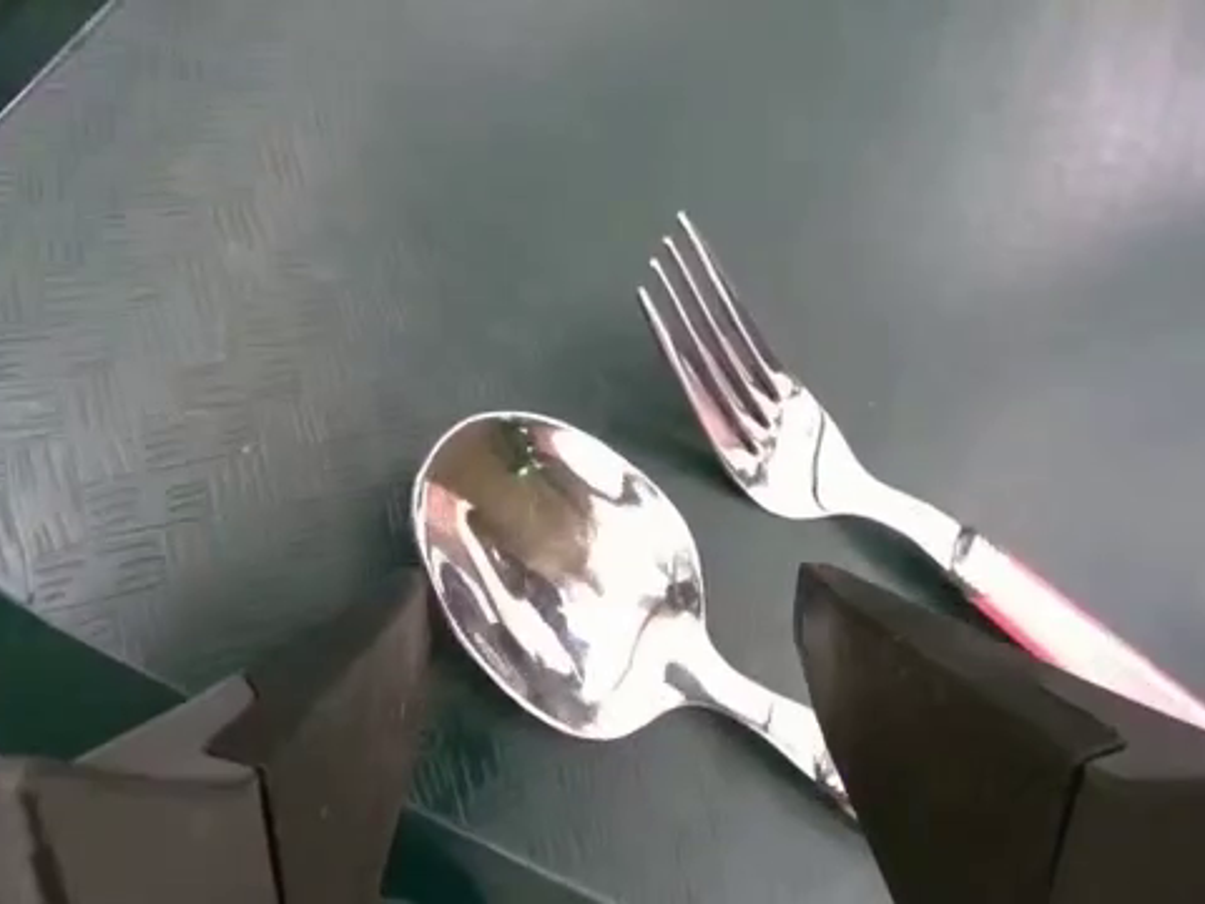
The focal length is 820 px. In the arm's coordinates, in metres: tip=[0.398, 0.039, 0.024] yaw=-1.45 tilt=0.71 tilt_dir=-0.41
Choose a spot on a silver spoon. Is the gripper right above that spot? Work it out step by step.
Silver spoon: at (553, 566)
Where the gripper would land: (565, 609)
Error right in the picture ≈ -0.001 m
Error up in the picture ≈ 0.006 m
Picture right, in the arm's axes = (cos(yaw), sin(yaw)) = (cos(-1.45), sin(-1.45)) = (0.121, -0.993)
Picture up, in the arm's axes = (-sin(yaw), cos(yaw)) = (0.993, 0.121)
Move = error right × picture right + error up × picture up = -0.001 × (0.121, -0.993) + 0.006 × (0.993, 0.121) = (0.006, 0.002) m
Goal = tip + move = (0.398, 0.039) + (0.006, 0.002) = (0.404, 0.041) m
Distance to move = √(0.006² + 0.002²) = 0.006 m
Lined up (within 0.02 m)? 0.006 < 0.02, so yes
